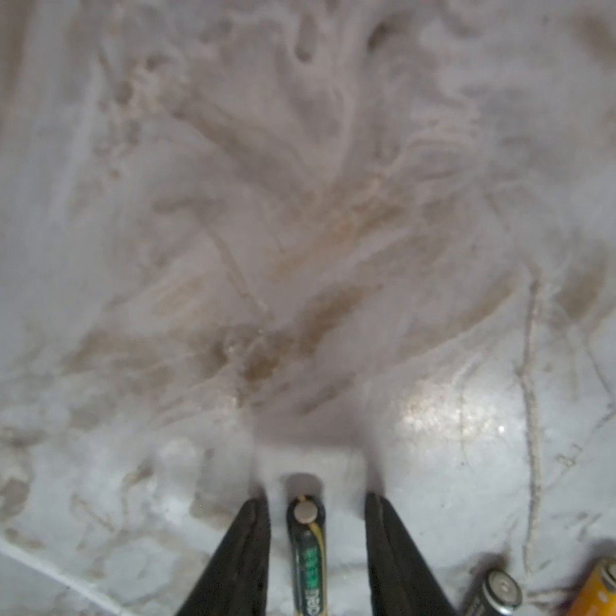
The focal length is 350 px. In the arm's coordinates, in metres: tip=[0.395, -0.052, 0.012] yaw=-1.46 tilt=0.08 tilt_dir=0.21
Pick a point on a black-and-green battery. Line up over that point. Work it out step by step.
Black-and-green battery: at (306, 512)
Going straight down, the gripper lands at: (319, 516)
Error right in the image ≈ -0.004 m
Error up in the image ≈ 0.004 m
Image right, in the arm's axes = (cos(yaw), sin(yaw)) = (cos(-1.46), sin(-1.46)) = (0.111, -0.994)
Image up, in the arm's axes = (-sin(yaw), cos(yaw)) = (0.994, 0.111)
Move = error right × image right + error up × image up = -0.004 × (0.111, -0.994) + 0.004 × (0.994, 0.111) = (0.004, 0.004) m
Goal = tip + move = (0.395, -0.052) + (0.004, 0.004) = (0.399, -0.048) m
Length of the move = √(0.004² + 0.004²) = 0.006 m
Already lined up (within 0.02 m)? 0.006 < 0.02, so yes
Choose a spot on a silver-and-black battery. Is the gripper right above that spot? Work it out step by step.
Silver-and-black battery: at (497, 597)
Going straight down, the gripper lands at: (319, 516)
Error right in the image ≈ 0.052 m
Error up in the image ≈ -0.025 m
Image right, in the arm's axes = (cos(yaw), sin(yaw)) = (cos(-1.46), sin(-1.46)) = (0.111, -0.994)
Image up, in the arm's axes = (-sin(yaw), cos(yaw)) = (0.994, 0.111)
Move = error right × image right + error up × image up = 0.052 × (0.111, -0.994) + (-0.025) × (0.994, 0.111) = (-0.019, -0.054) m
Goal = tip + move = (0.395, -0.052) + (-0.019, -0.054) = (0.376, -0.106) m
Length of the move = √((-0.019)² + (-0.054)²) = 0.057 m
Lined up (within 0.02 m)? 0.057 ≥ 0.02, so no
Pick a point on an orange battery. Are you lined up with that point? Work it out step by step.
Orange battery: at (610, 591)
Going straight down, the gripper lands at: (319, 516)
Error right in the image ≈ 0.082 m
Error up in the image ≈ -0.020 m
Image right, in the arm's axes = (cos(yaw), sin(yaw)) = (cos(-1.46), sin(-1.46)) = (0.111, -0.994)
Image up, in the arm's axes = (-sin(yaw), cos(yaw)) = (0.994, 0.111)
Move = error right × image right + error up × image up = 0.082 × (0.111, -0.994) + (-0.020) × (0.994, 0.111) = (-0.011, -0.084) m
Goal = tip + move = (0.395, -0.052) + (-0.011, -0.084) = (0.384, -0.136) m
Length of the move = √((-0.011)² + (-0.084)²) = 0.085 m
Lined up (within 0.02 m)? 0.085 ≥ 0.02, so no
